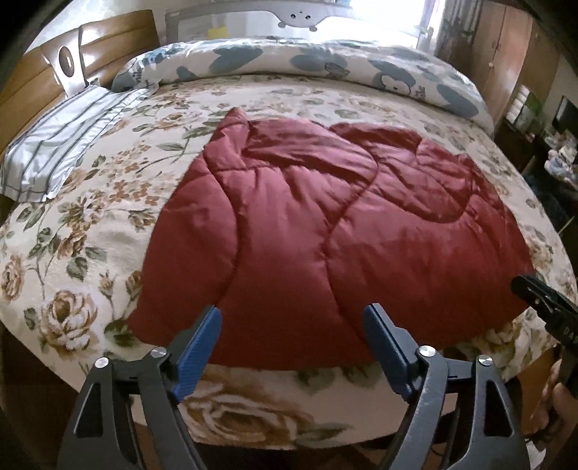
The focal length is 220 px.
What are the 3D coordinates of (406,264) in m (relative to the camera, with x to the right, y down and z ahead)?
(0.094, 0.016, 0.166)

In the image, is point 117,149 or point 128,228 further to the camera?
point 117,149

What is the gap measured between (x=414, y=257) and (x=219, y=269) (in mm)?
158

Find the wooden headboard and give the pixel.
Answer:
(43, 75)

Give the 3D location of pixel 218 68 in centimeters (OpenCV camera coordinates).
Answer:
(-33.3, -79.7, 75.1)

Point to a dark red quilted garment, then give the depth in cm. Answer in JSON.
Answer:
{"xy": [325, 224], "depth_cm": 18.4}

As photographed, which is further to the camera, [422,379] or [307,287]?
[307,287]

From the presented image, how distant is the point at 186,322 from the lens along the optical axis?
0.513 feet

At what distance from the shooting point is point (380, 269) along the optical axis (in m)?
0.16

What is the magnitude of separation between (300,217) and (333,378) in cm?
17.0

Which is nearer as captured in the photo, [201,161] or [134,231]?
[201,161]

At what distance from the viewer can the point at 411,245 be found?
176 mm

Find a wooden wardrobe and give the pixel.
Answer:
(506, 54)

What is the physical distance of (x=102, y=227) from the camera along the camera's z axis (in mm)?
297

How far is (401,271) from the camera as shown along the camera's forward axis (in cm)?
16.3

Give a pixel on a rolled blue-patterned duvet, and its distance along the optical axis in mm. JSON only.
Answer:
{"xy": [325, 65], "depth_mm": 760}

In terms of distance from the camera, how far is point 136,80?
0.70m

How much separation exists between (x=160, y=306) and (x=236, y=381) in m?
0.11

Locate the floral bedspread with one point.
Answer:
(72, 253)

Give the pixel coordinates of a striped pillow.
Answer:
(61, 152)

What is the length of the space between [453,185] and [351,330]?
239 millimetres

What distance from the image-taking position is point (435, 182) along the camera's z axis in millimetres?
233

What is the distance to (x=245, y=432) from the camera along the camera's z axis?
180 mm
